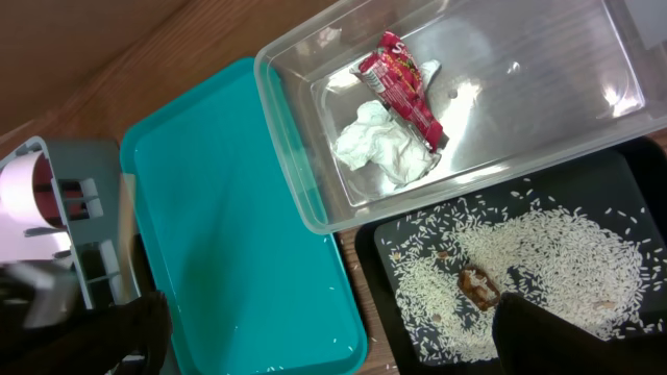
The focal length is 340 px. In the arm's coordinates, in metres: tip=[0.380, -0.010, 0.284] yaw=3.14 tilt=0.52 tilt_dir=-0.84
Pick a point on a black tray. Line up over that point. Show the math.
Black tray: pixel (640, 151)
Where the gripper would land: (428, 206)
Offset right in the image ≈ 0.177 m
Offset up in the image ≈ 0.056 m
Image right, in the arm's axes = (cos(yaw), sin(yaw)) = (cos(3.14), sin(3.14)) = (-1.000, 0.002)
Image up, in the arm's axes = (-sin(yaw), cos(yaw)) = (-0.002, -1.000)
Move = offset right × image right + offset up × image up = 0.177 × (-1.000, 0.002) + 0.056 × (-0.002, -1.000) = (-0.177, -0.056) m
New position = tip + move = (0.380, -0.010) + (-0.177, -0.056) = (0.203, -0.066) m
Length of the move = √((-0.177)² + (-0.056)²) = 0.186 m
Already lined up (within 0.02 m)? 0.186 ≥ 0.02, so no
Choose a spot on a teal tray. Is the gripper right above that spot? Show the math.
Teal tray: pixel (248, 272)
Where the gripper would land: (428, 206)
Offset right in the image ≈ -0.233 m
Offset up in the image ≈ -0.101 m
Image right, in the arm's axes = (cos(yaw), sin(yaw)) = (cos(3.14), sin(3.14)) = (-1.000, 0.002)
Image up, in the arm's axes = (-sin(yaw), cos(yaw)) = (-0.002, -1.000)
Move = offset right × image right + offset up × image up = -0.233 × (-1.000, 0.002) + (-0.101) × (-0.002, -1.000) = (0.233, 0.101) m
New position = tip + move = (0.380, -0.010) + (0.233, 0.101) = (0.613, 0.091) m
Length of the move = √(0.233² + 0.101²) = 0.254 m
Lined up (within 0.02 m)? 0.254 ≥ 0.02, so no
